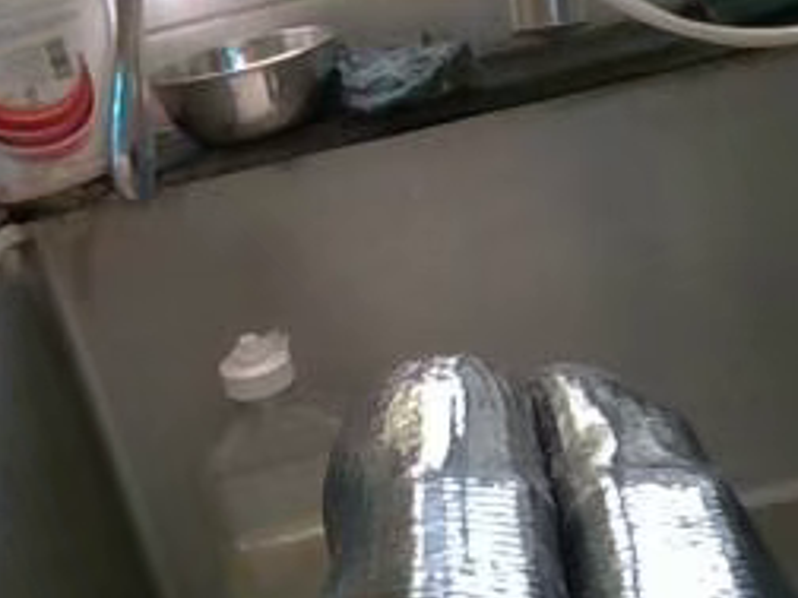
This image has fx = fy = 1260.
the steel bowl seen at x=245, y=90 distance from lens: 53.3 centimeters.
real distance the steel bowl seen at x=245, y=90 to the small bottle seen at x=267, y=469: 16.0 centimeters.
range to the small bottle seen at x=267, y=469: 51.7 centimeters.
the steel bowl seen at x=245, y=90 grip opening: 7.5 centimeters.
